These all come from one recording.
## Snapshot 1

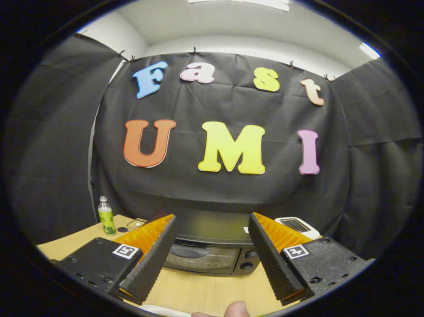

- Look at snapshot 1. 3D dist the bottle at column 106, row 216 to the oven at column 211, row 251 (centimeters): 43
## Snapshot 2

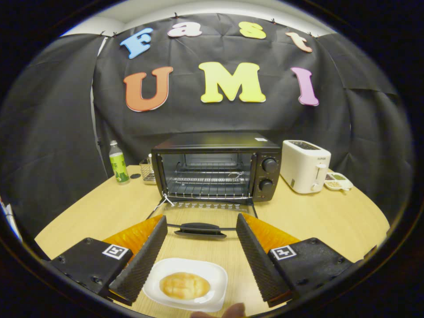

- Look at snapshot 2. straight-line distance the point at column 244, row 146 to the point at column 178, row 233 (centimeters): 27
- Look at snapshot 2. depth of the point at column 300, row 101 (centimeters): 66
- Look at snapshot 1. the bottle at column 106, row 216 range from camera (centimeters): 41
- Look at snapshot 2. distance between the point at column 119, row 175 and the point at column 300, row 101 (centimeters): 101
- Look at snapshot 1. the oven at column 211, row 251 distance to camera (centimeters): 26
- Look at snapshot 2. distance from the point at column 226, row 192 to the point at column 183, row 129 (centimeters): 47
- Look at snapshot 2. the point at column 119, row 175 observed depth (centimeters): 50
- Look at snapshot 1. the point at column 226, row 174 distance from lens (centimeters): 70
